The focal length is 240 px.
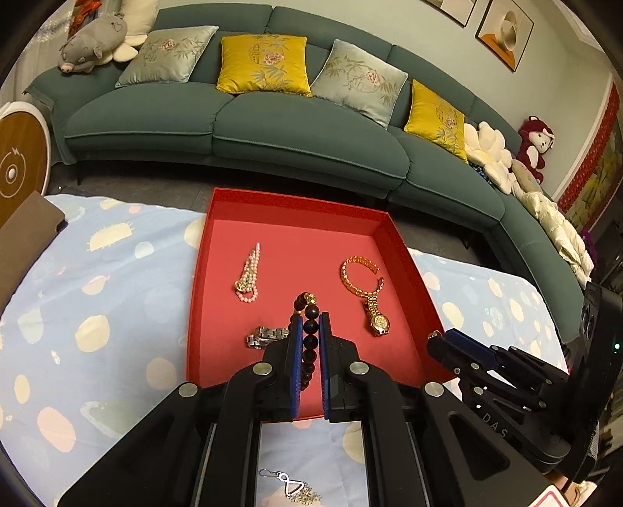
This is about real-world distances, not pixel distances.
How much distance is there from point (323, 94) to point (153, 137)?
76.5 centimetres

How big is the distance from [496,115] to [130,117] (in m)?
2.207

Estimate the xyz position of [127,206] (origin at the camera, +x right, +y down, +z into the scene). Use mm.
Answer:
(-263, -79, 261)

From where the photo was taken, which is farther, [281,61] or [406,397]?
[281,61]

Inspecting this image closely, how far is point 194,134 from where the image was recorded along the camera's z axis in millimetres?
627

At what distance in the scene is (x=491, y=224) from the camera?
1011mm

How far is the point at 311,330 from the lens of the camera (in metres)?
0.117

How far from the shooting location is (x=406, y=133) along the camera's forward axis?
101.3cm

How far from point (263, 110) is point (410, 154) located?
0.587 metres

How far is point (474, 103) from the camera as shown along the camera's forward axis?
1132 mm

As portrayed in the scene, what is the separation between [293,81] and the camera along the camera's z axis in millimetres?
838

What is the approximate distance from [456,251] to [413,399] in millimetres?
1405

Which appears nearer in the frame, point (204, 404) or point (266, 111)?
point (204, 404)

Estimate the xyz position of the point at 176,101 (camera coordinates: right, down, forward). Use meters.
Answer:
(-0.475, -0.555, 0.601)

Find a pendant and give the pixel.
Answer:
[289, 485]

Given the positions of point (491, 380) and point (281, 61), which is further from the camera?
point (281, 61)

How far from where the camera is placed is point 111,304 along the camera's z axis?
17.6cm

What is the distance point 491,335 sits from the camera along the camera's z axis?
0.312 m
